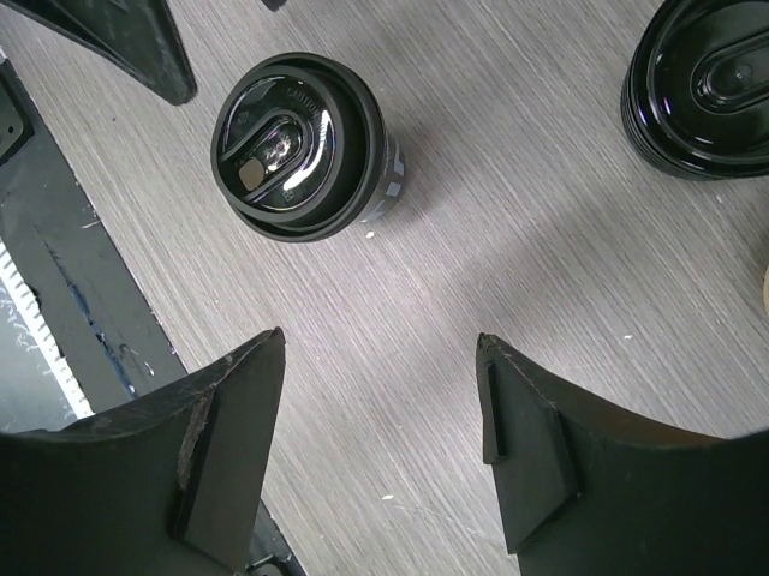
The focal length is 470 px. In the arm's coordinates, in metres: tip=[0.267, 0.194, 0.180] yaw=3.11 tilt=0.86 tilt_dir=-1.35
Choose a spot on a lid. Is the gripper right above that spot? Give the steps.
Lid: at (703, 51)
Going straight down, the gripper lands at: (453, 304)
Gap right in the image ≈ 0.117 m
Gap up in the image ≈ 0.119 m
Image right, in the arm's axes = (cos(yaw), sin(yaw)) = (cos(3.11), sin(3.11)) = (-1.000, 0.032)
Image up, in the arm's axes = (-sin(yaw), cos(yaw)) = (-0.032, -1.000)
Move = gap right × image right + gap up × image up = 0.117 × (-1.000, 0.032) + 0.119 × (-0.032, -1.000) = (-0.121, -0.115) m
Target = tip + move = (0.267, 0.194) + (-0.121, -0.115) = (0.146, 0.079) m
Length of the move = √((-0.121)² + (-0.115)²) = 0.167 m
Lined up (within 0.02 m)? 0.167 ≥ 0.02, so no
